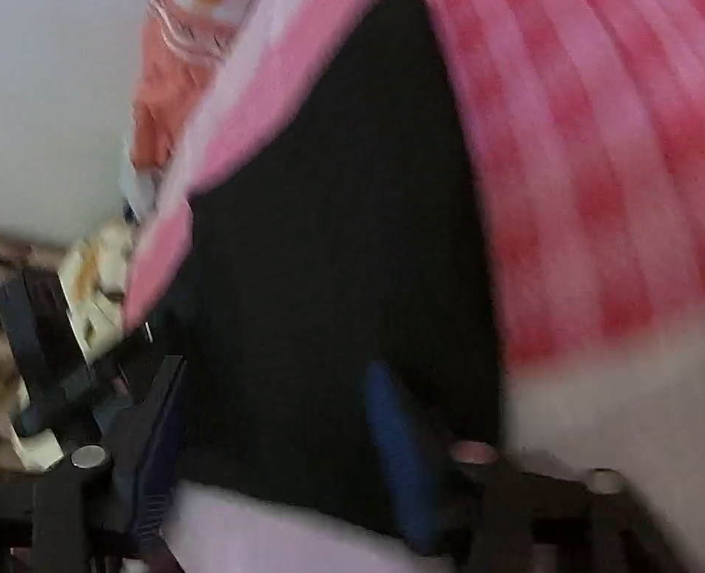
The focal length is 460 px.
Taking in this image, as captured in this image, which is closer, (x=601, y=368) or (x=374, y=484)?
(x=601, y=368)

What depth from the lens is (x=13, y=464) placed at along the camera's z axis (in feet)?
3.233

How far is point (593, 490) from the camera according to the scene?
7.3 cm

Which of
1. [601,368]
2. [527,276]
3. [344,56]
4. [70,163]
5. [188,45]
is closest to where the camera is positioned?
[601,368]

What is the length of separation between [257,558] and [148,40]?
647 millimetres

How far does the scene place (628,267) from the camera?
8.2 centimetres

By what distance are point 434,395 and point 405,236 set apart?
50mm

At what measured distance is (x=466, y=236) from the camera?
0.124 meters

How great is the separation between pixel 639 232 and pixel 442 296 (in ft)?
0.197

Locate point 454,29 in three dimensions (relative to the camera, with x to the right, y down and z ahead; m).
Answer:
(0.039, -0.088, 0.139)

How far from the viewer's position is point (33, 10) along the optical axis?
0.515m

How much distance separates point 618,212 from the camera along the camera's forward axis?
0.280 ft

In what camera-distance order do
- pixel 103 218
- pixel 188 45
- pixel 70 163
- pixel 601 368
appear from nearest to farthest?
pixel 601 368, pixel 188 45, pixel 70 163, pixel 103 218

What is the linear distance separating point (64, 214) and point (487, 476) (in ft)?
4.243

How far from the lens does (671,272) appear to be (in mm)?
73

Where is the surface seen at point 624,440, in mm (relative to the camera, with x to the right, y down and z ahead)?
(55, 31, 76)

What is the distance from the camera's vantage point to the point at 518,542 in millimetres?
60

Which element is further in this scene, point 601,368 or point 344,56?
point 344,56

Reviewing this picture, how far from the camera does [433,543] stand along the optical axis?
0.222ft

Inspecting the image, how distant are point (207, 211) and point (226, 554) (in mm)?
231

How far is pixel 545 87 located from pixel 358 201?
0.082 meters

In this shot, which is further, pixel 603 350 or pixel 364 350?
pixel 364 350

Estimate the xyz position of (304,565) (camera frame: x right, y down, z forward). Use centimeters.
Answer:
(-1.5, 11.2, 15.8)
